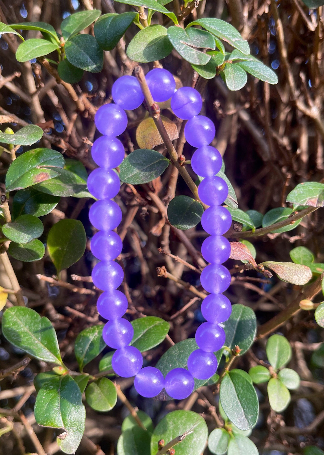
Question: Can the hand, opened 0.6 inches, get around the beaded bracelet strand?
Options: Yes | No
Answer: No

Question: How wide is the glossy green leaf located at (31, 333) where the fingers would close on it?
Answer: 0.4 inches

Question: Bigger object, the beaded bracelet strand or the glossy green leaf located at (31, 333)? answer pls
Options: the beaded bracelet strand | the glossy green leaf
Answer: the beaded bracelet strand

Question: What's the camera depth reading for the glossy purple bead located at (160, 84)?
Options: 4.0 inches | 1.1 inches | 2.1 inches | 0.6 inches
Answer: 4.0 inches

